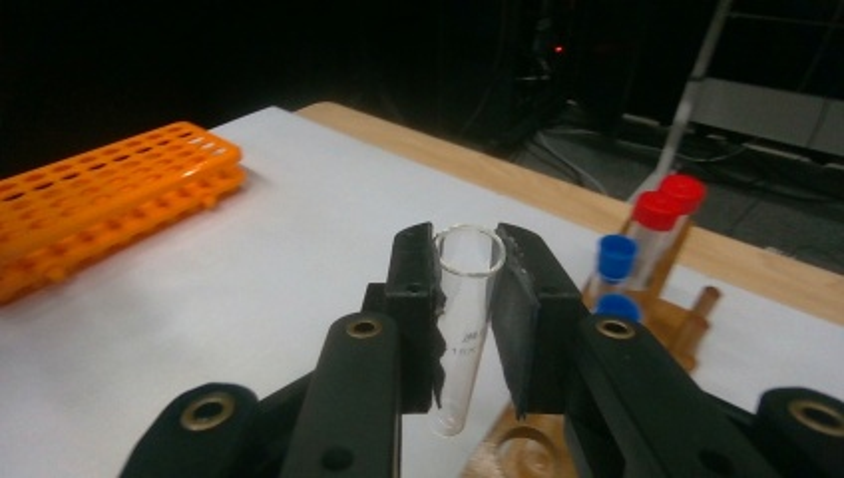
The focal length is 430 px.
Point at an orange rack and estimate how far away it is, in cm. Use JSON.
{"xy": [98, 200], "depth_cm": 37.5}
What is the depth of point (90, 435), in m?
0.257
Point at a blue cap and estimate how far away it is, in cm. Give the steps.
Location: (616, 245)
Edge pixels: (614, 282), (619, 236)
Size in pixels = sqrt((619 - 614)^2 + (282 - 236)^2) = 46 px
Physical size ≈ 2.1 cm
Depth = focal length * physical size / size in pixels = 430 * 2.1 / 46 = 19.6 cm
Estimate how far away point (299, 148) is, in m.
0.546
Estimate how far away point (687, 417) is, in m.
0.052
